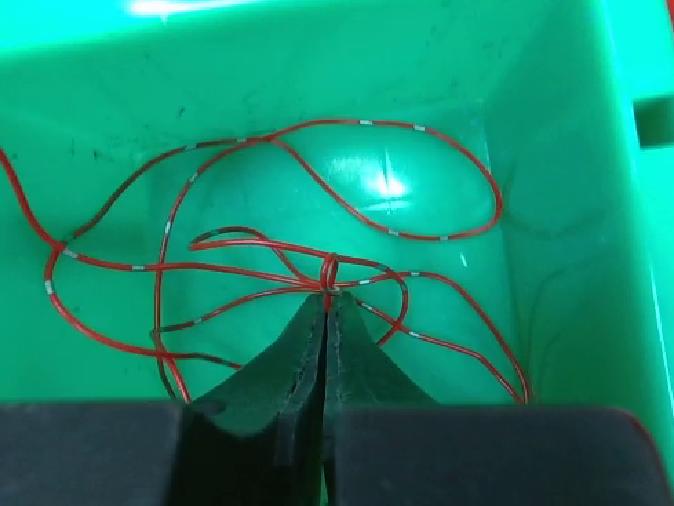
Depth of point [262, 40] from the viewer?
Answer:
Maybe 3.4 in.
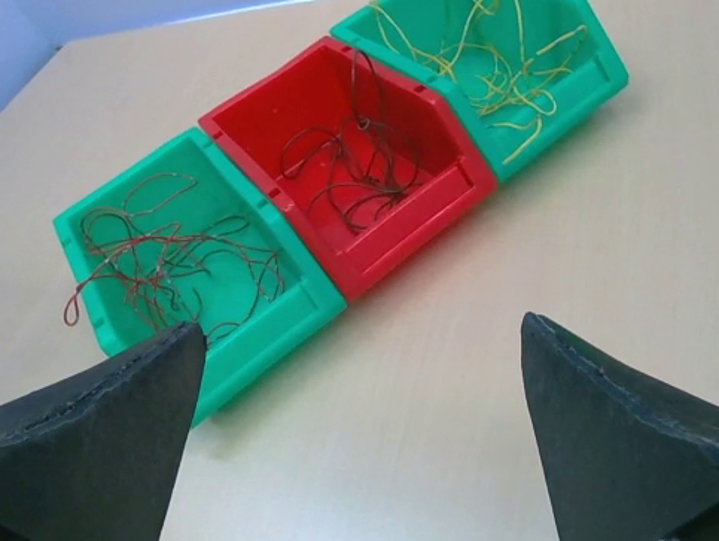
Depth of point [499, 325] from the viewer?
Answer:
Maybe 13.1 in.
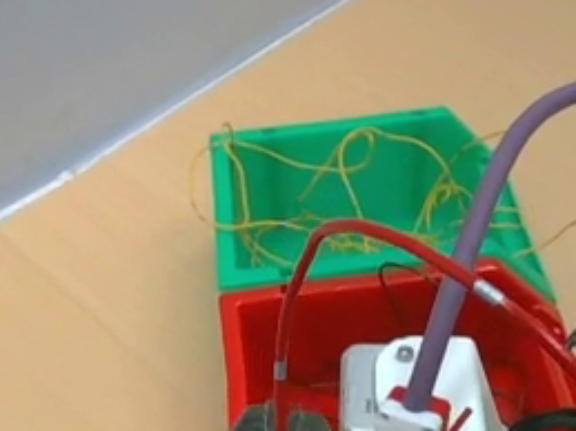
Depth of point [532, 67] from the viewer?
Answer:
Maybe 26.3 in.
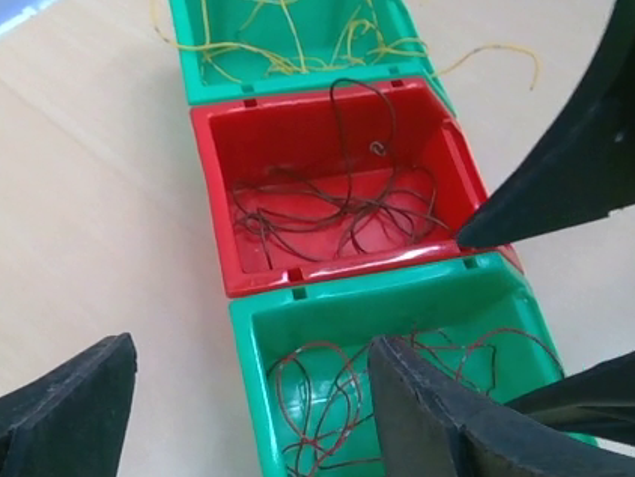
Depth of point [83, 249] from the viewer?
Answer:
Maybe 14.4 in.
